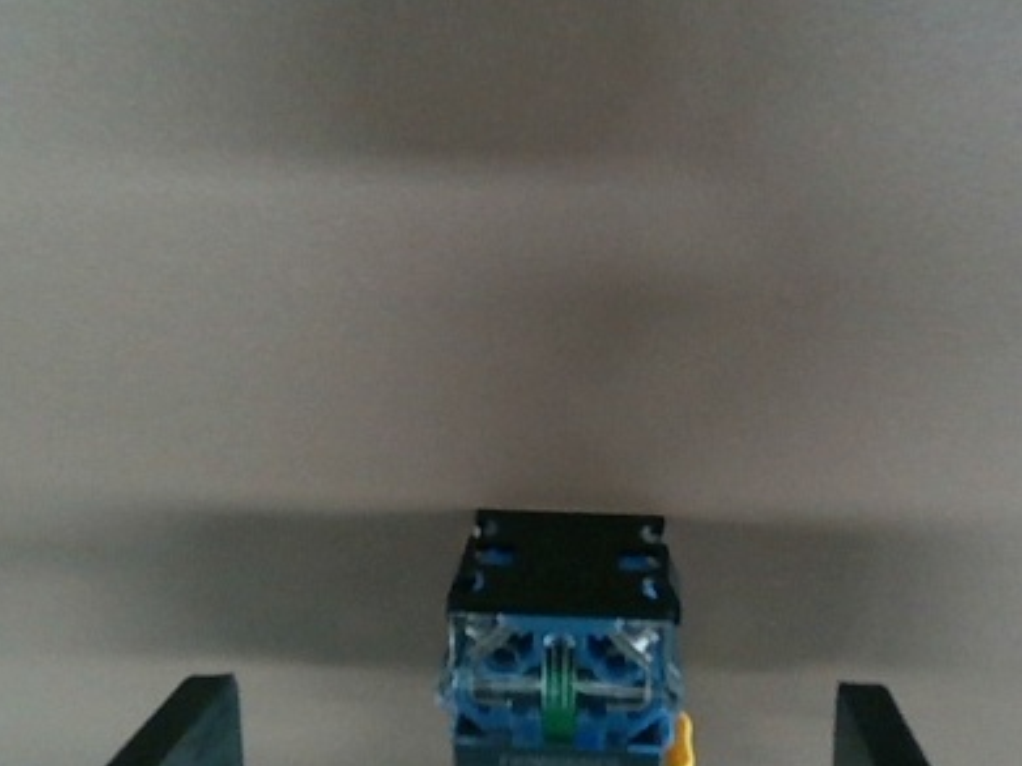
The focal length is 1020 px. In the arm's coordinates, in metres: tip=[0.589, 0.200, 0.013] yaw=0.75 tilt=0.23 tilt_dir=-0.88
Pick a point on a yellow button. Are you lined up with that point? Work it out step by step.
Yellow button: pixel (560, 738)
Going straight down, the gripper lands at: (546, 704)
Error right in the image ≈ 0.003 m
Error up in the image ≈ 0.002 m
Image right, in the arm's axes = (cos(yaw), sin(yaw)) = (cos(0.75), sin(0.75)) = (0.732, 0.682)
Image up, in the arm's axes = (-sin(yaw), cos(yaw)) = (-0.682, 0.732)
Move = error right · image right + error up · image up = 0.003 · (0.732, 0.682) + 0.002 · (-0.682, 0.732) = (0.001, 0.004) m
New position = tip + move = (0.589, 0.200) + (0.001, 0.004) = (0.590, 0.204) m
Distance to move = √(0.001² + 0.004²) = 0.004 m
Lined up (within 0.02 m)? 0.004 < 0.02, so yes
